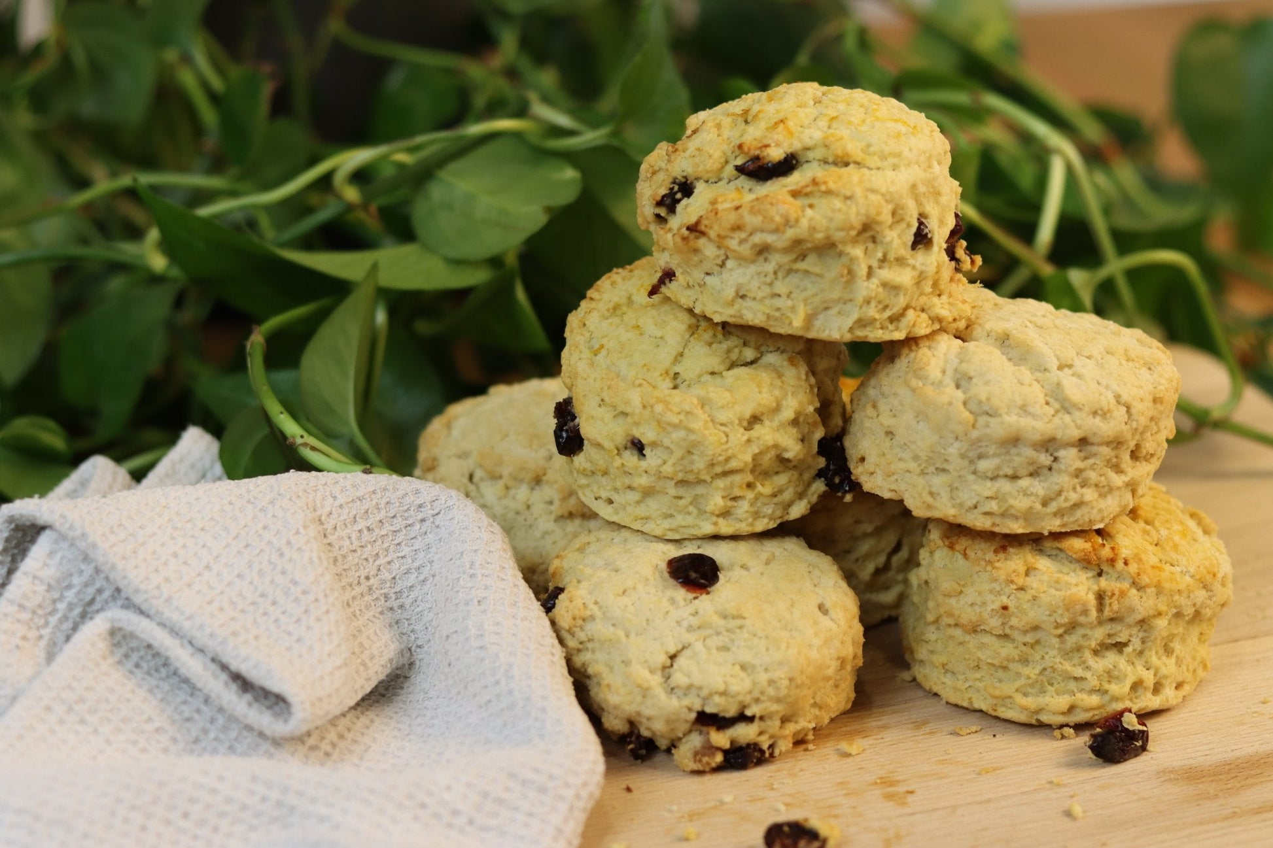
Let me know the length of the scone at (810, 216). Roughly is fine.
6 centimeters.
What distance separates the stack of scone at (770, 446) from the camera? Roughly is fine.
34 centimeters.
how far away is the green leaf at (396, 266) from the camera in this shot
Roughly is fine.
43 centimeters.
